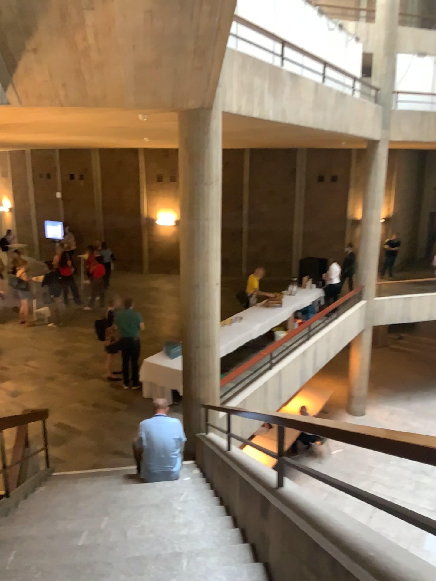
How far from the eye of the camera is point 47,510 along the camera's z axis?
418 centimetres

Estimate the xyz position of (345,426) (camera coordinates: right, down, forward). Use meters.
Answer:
(0.46, 0.51, 1.73)

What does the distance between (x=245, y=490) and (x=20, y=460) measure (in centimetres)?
264

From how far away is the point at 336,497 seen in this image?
90.9 inches

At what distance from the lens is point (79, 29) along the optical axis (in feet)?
14.2

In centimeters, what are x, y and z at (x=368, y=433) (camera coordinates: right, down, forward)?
(48, 47, 154)

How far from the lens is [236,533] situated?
3359 millimetres

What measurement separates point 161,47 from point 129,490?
4.23 m

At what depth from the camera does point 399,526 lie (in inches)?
69.9

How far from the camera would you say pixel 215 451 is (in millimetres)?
4477

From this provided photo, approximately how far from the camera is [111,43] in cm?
447

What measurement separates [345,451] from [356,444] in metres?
0.82

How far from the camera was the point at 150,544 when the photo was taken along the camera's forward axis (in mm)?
3188

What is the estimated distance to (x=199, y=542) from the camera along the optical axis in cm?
319

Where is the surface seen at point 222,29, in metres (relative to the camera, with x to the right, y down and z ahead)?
(0.05, -2.35, 4.50)
